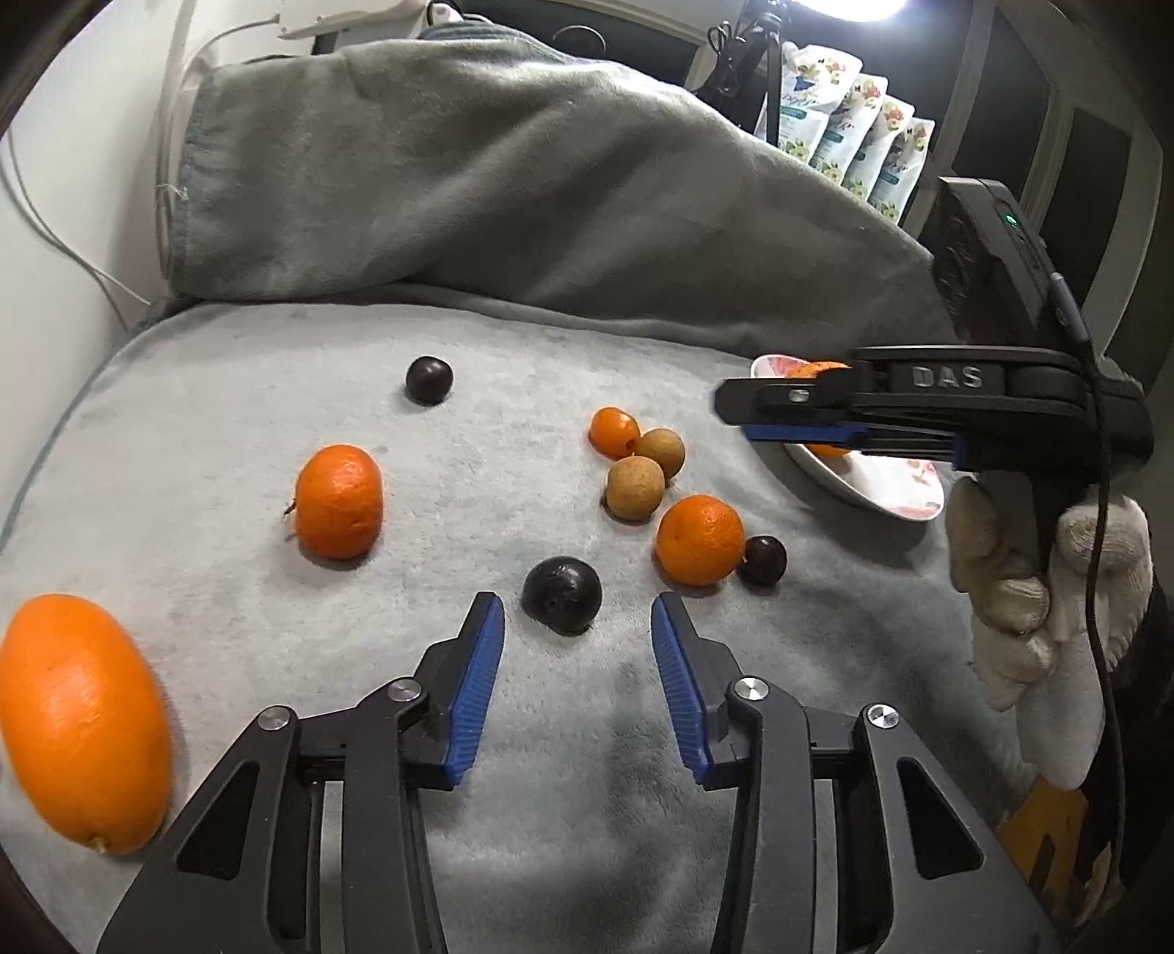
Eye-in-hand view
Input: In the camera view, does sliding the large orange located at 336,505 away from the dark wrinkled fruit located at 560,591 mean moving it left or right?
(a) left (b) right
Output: (a) left
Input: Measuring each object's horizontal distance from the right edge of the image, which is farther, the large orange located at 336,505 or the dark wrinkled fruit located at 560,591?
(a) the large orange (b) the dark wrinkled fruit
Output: (a) the large orange
